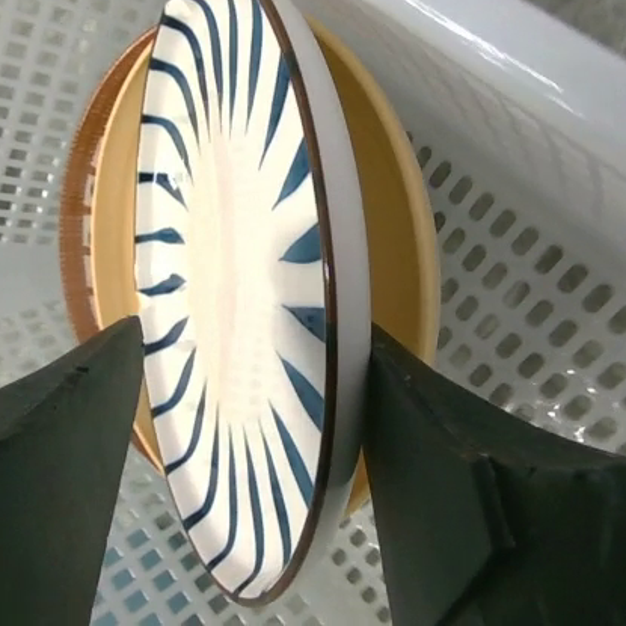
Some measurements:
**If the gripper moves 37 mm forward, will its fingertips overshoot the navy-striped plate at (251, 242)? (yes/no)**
Yes.

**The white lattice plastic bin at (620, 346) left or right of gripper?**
Right.

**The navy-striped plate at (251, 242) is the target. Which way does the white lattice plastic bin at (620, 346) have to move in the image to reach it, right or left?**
Left.

